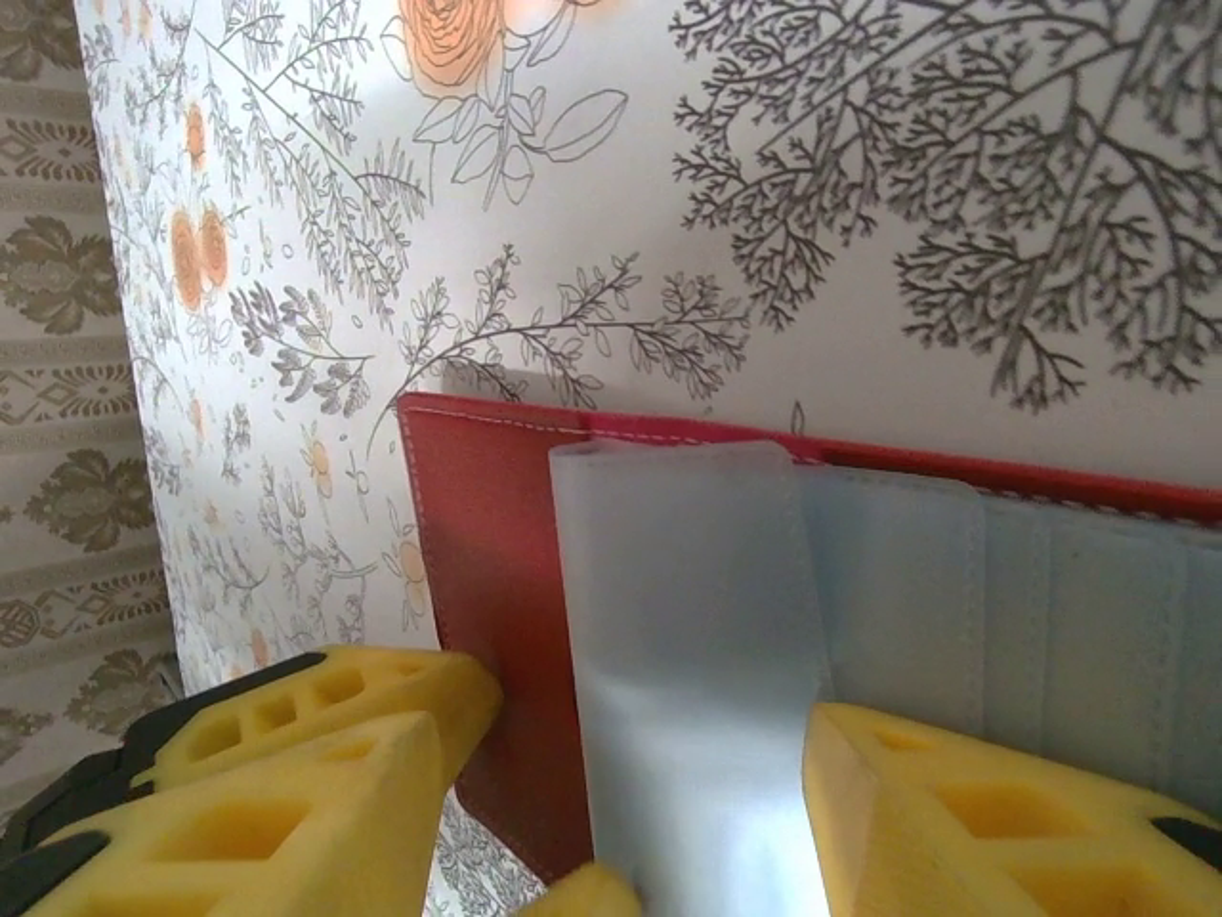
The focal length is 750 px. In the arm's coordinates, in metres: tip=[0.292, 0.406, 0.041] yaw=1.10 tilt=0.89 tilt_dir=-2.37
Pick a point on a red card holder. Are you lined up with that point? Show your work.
Red card holder: pixel (478, 453)
Where the gripper would land, going straight down: (698, 705)
Error right in the picture: about -0.065 m
Error up in the picture: about 0.025 m
Picture right, in the arm's axes = (cos(yaw), sin(yaw)) = (cos(1.10), sin(1.10)) = (0.454, 0.891)
Picture up, in the arm's axes = (-sin(yaw), cos(yaw)) = (-0.891, 0.454)
Move = error right * picture right + error up * picture up = -0.065 * (0.454, 0.891) + 0.025 * (-0.891, 0.454) = (-0.052, -0.047) m
New position = tip + move = (0.292, 0.406) + (-0.052, -0.047) = (0.240, 0.359) m
Distance to move = sqrt((-0.052)^2 + (-0.047)^2) = 0.070 m
Lined up (within 0.02 m)? 0.070 >= 0.02, so no
